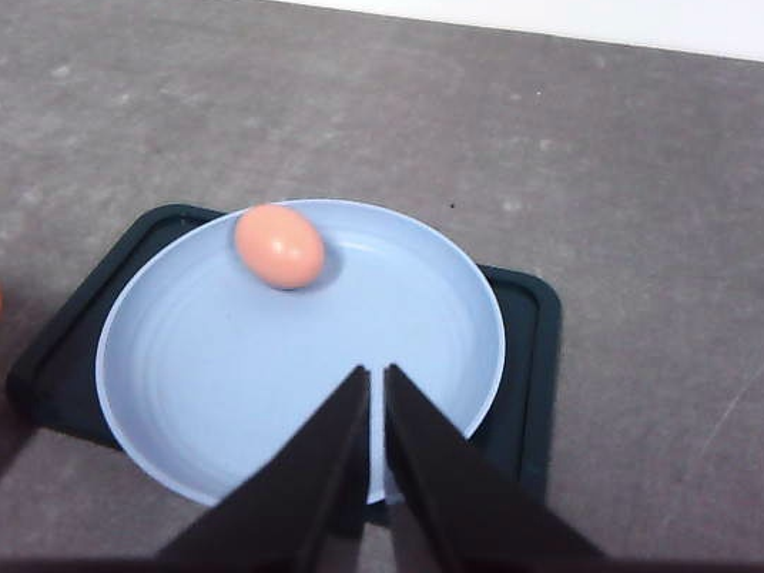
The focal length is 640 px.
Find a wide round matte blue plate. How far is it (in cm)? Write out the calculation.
Location: (217, 362)
Edge pixels: (97, 357), (504, 346)
Span in the image = sqrt((504 - 97)**2 + (357 - 346)**2) = 407 px
True span ~ 19.3 cm
Distance from the camera = focal length * true span / span in the image = 640 * 19.3 / 407 = 30.3 cm
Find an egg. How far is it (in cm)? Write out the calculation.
Location: (278, 244)
Edge pixels: (245, 211), (314, 280)
Span in the image = sqrt((314 - 245)**2 + (280 - 211)**2) = 98 px
True span ~ 5.4 cm
Distance from the camera = focal length * true span / span in the image = 640 * 5.4 / 98 = 35.3 cm
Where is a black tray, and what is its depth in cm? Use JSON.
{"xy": [50, 381], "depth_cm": 32.8}
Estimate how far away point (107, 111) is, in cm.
52.5
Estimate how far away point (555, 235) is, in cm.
42.2
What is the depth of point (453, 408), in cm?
30.5
